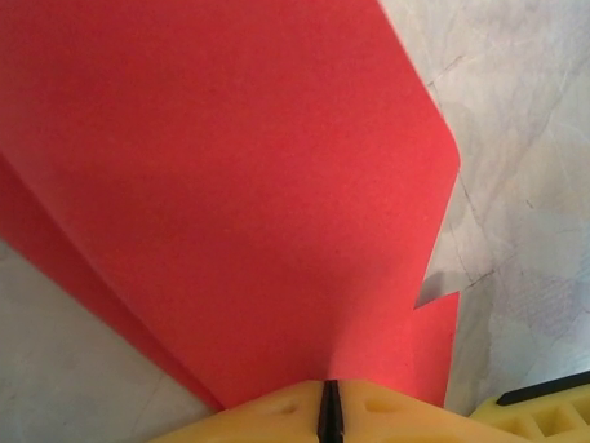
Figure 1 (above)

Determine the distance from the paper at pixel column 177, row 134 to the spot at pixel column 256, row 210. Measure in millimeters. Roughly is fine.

16

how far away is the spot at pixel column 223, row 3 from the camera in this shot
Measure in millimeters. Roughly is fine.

62

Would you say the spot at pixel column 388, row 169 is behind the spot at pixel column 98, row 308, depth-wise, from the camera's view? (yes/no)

Yes.

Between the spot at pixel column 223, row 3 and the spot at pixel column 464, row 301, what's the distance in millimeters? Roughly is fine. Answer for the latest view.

94

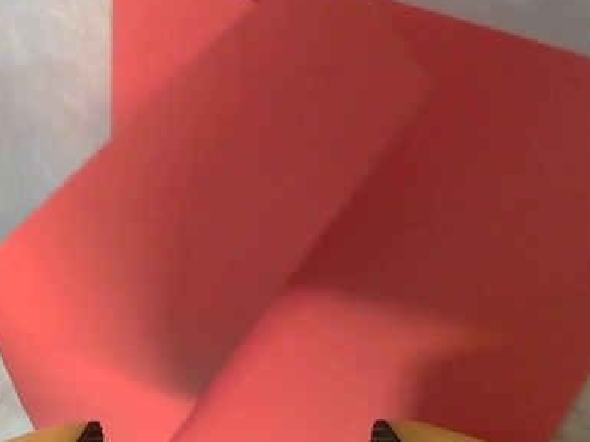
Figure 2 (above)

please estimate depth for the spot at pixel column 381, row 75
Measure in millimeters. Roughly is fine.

83

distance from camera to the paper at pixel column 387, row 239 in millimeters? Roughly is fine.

90

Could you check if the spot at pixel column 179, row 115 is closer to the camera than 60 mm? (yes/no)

No.

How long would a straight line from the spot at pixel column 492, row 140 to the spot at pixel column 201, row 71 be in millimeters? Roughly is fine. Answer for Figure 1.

79

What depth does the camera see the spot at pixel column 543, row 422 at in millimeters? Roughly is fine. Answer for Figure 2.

84

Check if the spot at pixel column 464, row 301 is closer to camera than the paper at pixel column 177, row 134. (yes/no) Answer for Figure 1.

No.

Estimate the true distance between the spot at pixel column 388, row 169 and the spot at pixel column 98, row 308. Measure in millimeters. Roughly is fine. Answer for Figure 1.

51

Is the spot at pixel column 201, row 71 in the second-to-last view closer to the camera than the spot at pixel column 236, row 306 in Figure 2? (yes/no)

Yes.

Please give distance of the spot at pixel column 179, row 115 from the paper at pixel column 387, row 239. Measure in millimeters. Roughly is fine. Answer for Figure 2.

39

